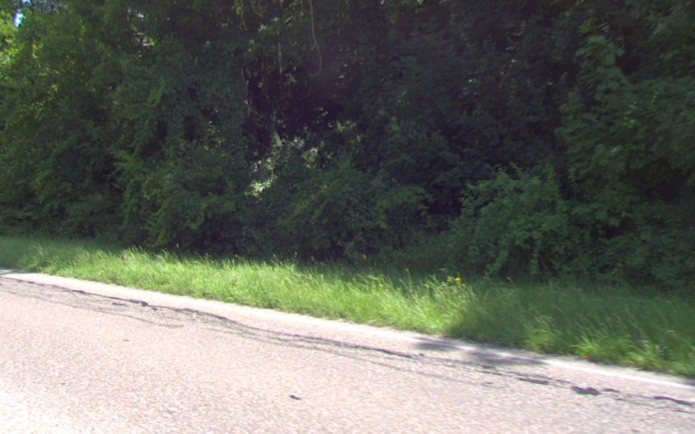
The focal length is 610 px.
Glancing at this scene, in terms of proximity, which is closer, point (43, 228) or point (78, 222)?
point (78, 222)

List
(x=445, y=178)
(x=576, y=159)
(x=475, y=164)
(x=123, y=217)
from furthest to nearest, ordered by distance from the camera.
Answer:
1. (x=123, y=217)
2. (x=445, y=178)
3. (x=475, y=164)
4. (x=576, y=159)

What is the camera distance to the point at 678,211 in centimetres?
933

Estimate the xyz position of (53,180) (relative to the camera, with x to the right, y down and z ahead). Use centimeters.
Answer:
(-880, -103, 1748)

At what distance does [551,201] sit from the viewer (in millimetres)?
9958

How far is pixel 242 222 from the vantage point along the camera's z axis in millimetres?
13559

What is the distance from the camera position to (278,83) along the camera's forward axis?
18493 mm

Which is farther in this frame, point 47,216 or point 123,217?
point 47,216

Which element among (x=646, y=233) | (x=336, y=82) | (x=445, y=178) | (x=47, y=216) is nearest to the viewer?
(x=646, y=233)

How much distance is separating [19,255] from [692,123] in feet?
38.5

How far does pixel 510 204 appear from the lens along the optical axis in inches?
435

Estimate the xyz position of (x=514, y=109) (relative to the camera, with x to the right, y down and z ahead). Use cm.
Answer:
(310, -197, 1177)

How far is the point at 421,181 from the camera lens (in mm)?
12224

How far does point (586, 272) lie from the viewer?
9.40m

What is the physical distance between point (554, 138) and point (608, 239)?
2.76 metres

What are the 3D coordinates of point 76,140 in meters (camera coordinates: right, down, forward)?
(-8.15, -2.23, 17.63)

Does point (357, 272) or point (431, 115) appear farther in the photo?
point (431, 115)

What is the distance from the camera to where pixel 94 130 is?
15.3 m

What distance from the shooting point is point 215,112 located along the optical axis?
559 inches

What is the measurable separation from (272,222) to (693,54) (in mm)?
8233

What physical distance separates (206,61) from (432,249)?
7484 mm

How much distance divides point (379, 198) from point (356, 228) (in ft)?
2.67

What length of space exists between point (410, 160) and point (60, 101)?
12777 mm
